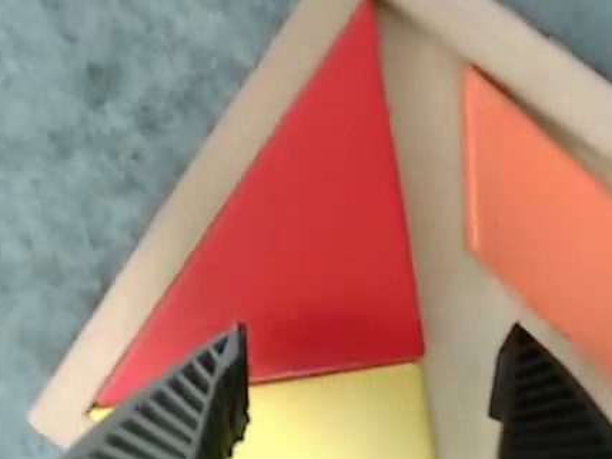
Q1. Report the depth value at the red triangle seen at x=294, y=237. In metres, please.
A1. 0.123 m

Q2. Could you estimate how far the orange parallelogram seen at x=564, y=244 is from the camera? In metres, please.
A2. 0.118 m

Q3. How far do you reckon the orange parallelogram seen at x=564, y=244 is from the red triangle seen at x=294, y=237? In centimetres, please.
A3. 5.0 cm

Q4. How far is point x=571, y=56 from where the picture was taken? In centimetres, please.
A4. 11.6 cm

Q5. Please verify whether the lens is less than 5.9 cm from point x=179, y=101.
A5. no

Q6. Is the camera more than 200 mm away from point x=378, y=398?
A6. no

